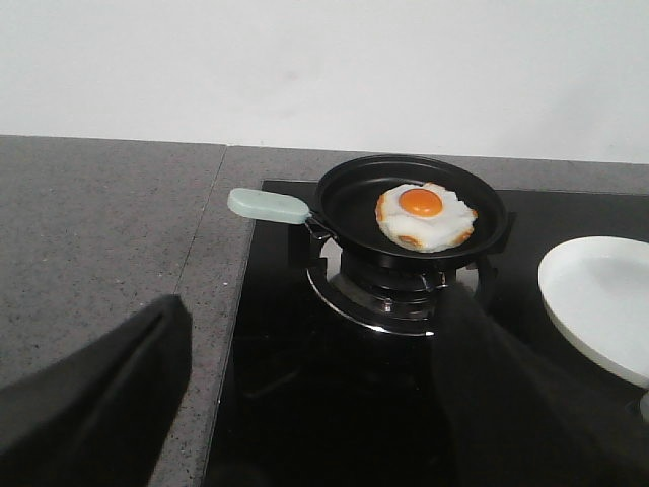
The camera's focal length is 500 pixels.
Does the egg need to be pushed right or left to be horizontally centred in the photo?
left

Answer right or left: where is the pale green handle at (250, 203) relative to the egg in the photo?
left

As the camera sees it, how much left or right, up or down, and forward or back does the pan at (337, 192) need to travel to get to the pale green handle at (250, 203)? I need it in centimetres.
6.6 to the left, 1.4 down, 9.7 back

